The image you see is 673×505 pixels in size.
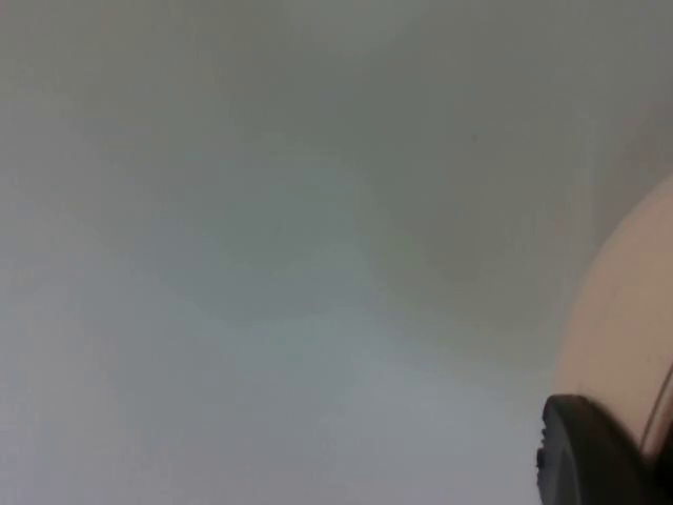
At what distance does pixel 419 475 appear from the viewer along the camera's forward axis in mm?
234

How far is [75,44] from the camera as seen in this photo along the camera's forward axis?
0.198 m

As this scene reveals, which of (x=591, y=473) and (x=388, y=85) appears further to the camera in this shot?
(x=388, y=85)

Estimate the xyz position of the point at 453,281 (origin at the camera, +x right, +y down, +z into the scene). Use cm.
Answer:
(3.9, 0.6, 22.2)

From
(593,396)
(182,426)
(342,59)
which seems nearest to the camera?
(593,396)

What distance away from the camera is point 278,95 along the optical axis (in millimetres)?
206

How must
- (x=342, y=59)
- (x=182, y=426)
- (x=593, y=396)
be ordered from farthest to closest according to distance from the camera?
(x=182, y=426) > (x=342, y=59) > (x=593, y=396)

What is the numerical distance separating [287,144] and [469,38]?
66 millimetres

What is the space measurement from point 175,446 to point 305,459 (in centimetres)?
4.6

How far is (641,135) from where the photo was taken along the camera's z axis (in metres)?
0.217

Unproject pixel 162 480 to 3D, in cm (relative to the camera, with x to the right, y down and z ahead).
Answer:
(-6.2, 7.6, 22.7)

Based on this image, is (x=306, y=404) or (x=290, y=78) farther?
(x=306, y=404)

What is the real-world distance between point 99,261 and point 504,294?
136mm

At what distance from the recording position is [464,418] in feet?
0.759

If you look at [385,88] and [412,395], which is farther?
[412,395]

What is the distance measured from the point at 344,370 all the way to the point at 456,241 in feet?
0.194

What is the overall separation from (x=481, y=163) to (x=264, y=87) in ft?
0.244

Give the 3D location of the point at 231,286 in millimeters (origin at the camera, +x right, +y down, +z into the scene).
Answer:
(-37, 8, 216)

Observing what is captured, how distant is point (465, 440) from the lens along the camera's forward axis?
23.3 cm

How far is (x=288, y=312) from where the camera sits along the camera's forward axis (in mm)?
219

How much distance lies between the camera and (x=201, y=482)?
0.228 meters

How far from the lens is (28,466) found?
0.729 feet

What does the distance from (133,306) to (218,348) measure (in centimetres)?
3.1
